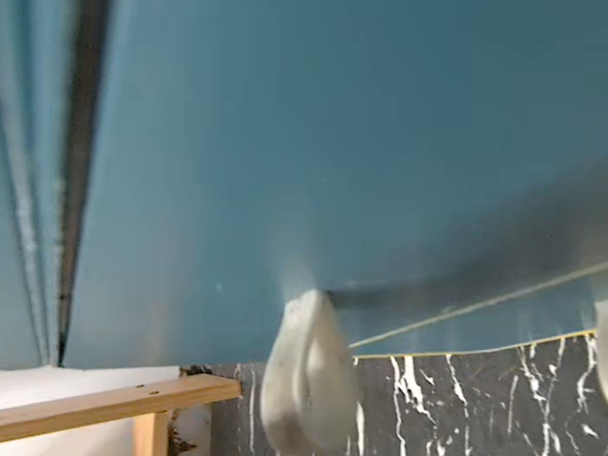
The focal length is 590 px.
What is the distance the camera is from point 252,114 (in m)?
0.051

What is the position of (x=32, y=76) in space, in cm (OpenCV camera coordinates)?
(-2.2, -1.2, 4.8)

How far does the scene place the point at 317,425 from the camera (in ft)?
0.345

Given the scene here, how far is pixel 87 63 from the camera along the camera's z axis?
0.154 feet

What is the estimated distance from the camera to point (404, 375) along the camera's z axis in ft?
0.928

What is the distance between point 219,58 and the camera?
0.046 m

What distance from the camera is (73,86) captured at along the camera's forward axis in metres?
0.049

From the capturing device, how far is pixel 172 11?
43 mm

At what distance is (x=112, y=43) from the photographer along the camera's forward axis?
45 millimetres

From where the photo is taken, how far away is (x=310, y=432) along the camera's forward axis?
0.343 ft

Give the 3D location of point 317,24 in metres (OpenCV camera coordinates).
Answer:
(0.001, -0.014, 0.042)

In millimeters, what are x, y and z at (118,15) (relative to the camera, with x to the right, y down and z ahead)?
(-14, -15, 43)
